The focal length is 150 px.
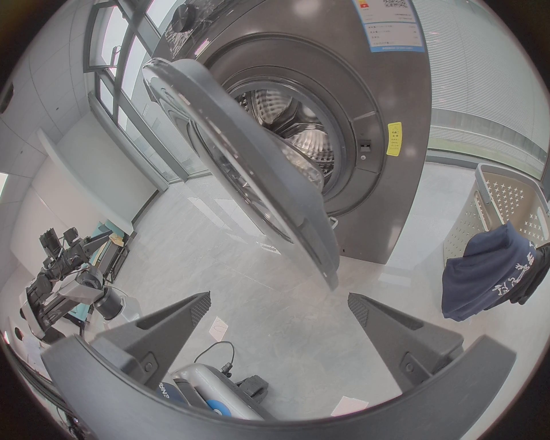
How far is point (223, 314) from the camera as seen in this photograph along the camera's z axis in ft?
2.029

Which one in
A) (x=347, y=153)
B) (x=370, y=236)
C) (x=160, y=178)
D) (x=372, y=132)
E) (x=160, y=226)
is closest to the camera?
(x=372, y=132)

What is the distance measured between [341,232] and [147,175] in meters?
3.813

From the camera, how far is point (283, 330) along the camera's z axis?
0.484m

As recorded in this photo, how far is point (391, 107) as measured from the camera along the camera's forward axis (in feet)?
0.443

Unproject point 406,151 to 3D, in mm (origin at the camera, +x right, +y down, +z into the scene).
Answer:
(199, -104, 168)

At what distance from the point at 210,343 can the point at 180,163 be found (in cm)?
252.7

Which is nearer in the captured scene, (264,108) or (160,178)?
(264,108)

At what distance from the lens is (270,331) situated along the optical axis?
49.8 centimetres

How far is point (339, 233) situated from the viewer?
437 mm

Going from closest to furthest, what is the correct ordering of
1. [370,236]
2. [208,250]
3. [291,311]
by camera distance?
[370,236]
[291,311]
[208,250]

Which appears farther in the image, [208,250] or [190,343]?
[208,250]

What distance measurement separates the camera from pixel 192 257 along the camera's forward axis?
0.979 meters

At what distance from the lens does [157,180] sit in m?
2.671

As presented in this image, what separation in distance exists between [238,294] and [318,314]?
15.07 inches

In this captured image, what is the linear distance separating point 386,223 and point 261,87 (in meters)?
0.383

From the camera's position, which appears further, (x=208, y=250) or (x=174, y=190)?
(x=174, y=190)

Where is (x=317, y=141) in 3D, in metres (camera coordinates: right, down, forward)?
(0.165, -0.305, 0.532)

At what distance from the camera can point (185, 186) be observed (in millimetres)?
2164

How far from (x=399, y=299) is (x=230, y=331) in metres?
0.685

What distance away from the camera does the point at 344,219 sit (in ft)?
1.230

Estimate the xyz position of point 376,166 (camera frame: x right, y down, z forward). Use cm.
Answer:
(17.5, -9.2, 22.0)

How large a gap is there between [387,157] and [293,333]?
0.594 meters
